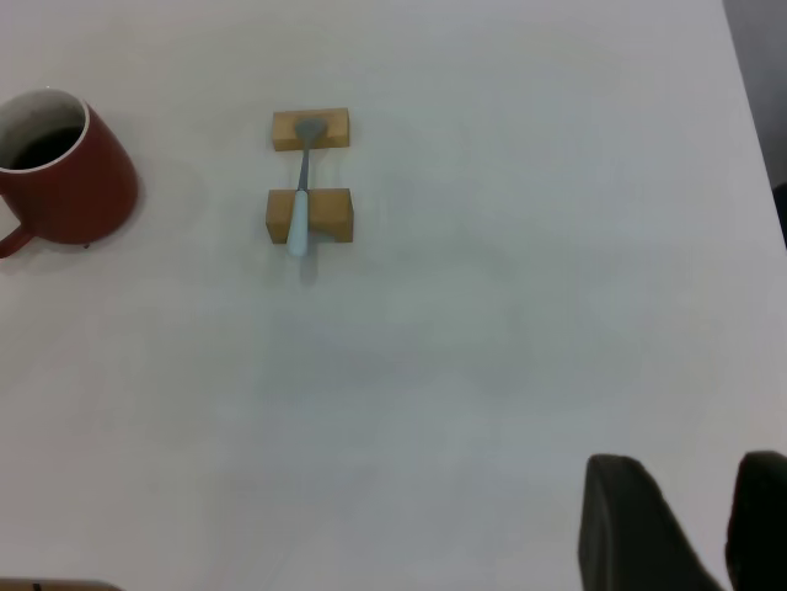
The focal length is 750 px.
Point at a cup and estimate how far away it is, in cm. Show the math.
Location: (68, 179)
Endpoints: (70, 94), (70, 244)
Apparent size = 244 − 94 = 150 px
Actual size ≈ 10.9 cm
Depth = focal length × actual size / apparent size = 750 × 10.9 / 150 = 54.5 cm
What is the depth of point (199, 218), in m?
0.583
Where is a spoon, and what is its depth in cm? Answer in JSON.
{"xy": [300, 186], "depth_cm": 57.8}
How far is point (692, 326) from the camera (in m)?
0.517
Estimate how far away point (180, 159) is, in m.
0.614
